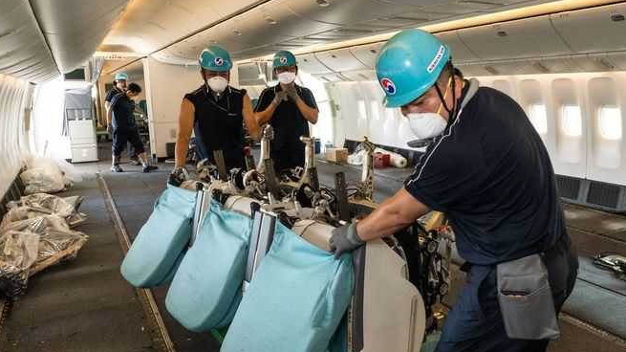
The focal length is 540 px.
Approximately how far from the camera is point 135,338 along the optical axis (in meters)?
4.91

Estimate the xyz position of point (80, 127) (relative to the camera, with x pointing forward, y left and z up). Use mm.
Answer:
(17223, 6629, 1359)

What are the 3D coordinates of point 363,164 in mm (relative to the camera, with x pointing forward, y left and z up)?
(4361, -423, 91)

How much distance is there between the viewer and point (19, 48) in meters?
5.76

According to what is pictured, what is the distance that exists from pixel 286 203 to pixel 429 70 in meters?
1.78

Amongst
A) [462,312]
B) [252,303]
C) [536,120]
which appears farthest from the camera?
[536,120]

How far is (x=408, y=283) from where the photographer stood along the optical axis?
2891mm

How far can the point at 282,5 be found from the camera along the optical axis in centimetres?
651

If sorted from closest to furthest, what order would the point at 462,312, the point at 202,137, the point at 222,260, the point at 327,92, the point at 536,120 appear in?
the point at 462,312
the point at 222,260
the point at 202,137
the point at 536,120
the point at 327,92

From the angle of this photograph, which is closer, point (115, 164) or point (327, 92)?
point (115, 164)

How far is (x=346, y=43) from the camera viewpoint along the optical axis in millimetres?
11578

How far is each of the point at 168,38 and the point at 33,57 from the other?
5.17m

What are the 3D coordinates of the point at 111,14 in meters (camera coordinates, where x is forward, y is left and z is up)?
(6.11, 2.03, 1.65)

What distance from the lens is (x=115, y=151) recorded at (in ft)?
49.6

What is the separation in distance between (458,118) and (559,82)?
9012 millimetres

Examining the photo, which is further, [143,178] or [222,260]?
[143,178]

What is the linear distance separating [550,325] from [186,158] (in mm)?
4301

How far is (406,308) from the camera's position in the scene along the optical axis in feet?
9.43

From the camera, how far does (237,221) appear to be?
3713mm

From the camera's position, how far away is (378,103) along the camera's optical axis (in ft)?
55.2

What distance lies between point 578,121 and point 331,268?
944cm

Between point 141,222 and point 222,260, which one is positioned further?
point 141,222

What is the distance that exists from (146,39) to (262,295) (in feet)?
39.4
